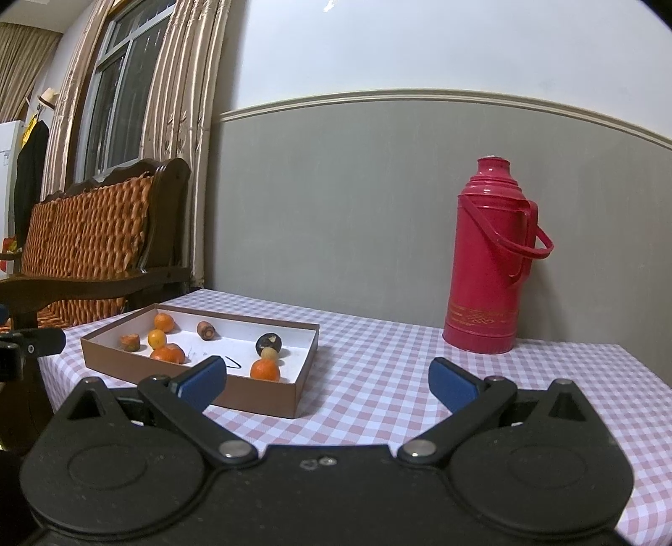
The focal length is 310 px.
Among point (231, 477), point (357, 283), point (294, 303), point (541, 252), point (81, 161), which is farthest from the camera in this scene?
point (81, 161)

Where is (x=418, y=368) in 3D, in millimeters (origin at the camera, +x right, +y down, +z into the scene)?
(139, 132, 463)

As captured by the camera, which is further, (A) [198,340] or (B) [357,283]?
(B) [357,283]

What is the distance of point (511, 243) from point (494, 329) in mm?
168

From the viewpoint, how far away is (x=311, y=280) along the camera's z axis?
811mm

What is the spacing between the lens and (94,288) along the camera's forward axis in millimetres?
562

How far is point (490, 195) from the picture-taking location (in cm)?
48.2

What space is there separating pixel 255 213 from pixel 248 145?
20.8cm

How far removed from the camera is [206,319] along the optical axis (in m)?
0.532

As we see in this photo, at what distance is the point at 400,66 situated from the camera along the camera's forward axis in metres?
0.654

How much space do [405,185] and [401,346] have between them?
368mm

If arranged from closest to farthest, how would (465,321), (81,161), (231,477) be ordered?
1. (231,477)
2. (465,321)
3. (81,161)

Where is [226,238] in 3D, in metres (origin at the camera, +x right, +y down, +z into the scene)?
(-0.309, -0.137, 0.904)

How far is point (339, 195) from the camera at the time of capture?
750 mm

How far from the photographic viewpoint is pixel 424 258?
0.693m

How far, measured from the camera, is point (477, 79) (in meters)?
0.586

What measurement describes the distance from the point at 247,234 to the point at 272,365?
56.9 cm

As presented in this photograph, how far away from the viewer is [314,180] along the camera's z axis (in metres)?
0.770

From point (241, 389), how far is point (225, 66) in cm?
105.8

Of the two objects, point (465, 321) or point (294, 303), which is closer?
point (465, 321)

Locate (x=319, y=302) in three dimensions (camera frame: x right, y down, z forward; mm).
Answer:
(-24, 48, 811)

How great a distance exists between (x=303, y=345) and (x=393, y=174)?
445 mm

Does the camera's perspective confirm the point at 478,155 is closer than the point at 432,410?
No
